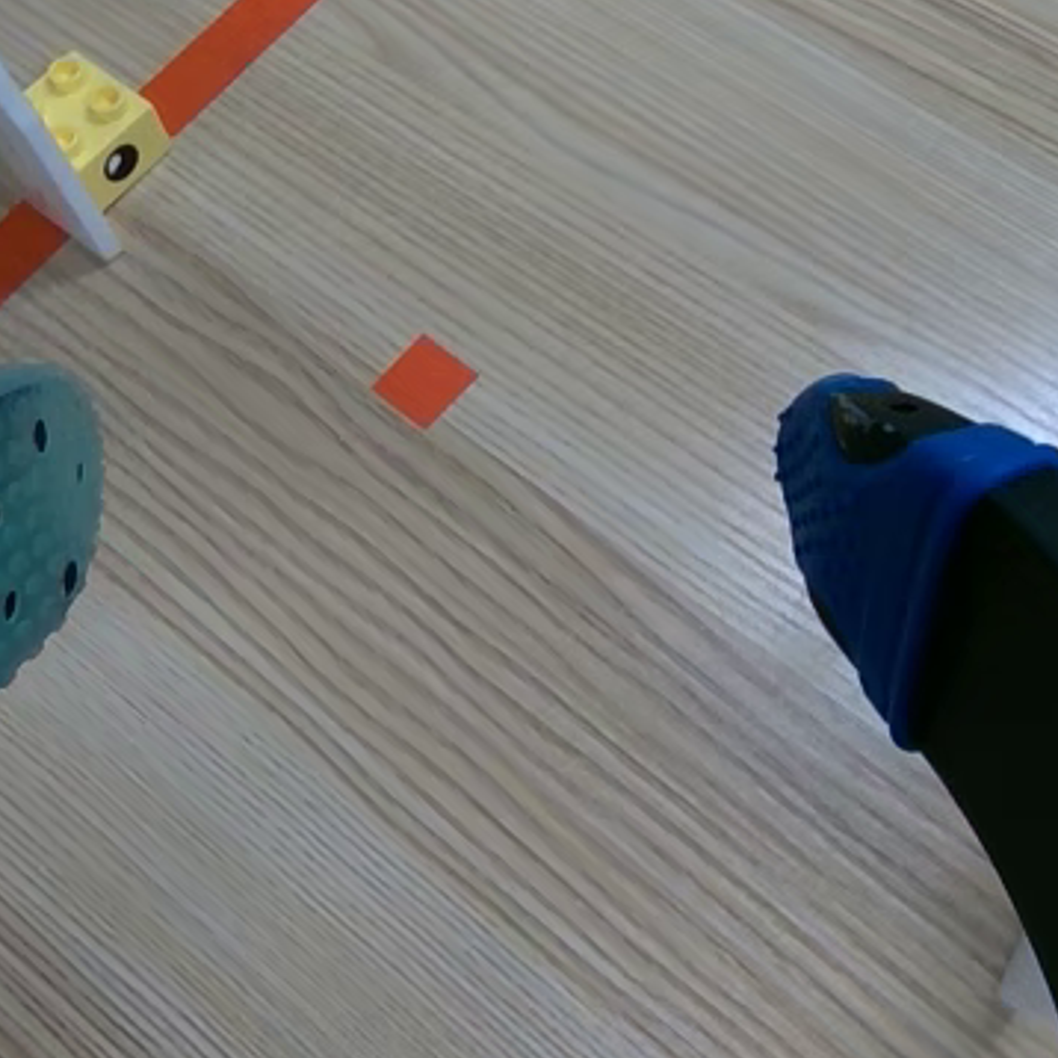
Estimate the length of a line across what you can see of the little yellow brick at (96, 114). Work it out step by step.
Actual size ≈ 3.7 cm
Edges: (60, 60), (137, 175)
Apparent size = √((137 − 60)² + (175 − 60)²) = 138 px
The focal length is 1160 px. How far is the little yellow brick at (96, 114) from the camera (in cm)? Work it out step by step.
Depth = focal length × actual size / apparent size = 1160 × 3.7 / 138 = 31.1 cm
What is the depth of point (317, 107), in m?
0.33
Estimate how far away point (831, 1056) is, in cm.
23.5
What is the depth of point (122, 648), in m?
0.27
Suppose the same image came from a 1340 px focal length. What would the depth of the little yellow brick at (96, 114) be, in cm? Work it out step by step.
Depth = focal length × actual size / apparent size = 1340 × 3.7 / 138 = 35.9 cm
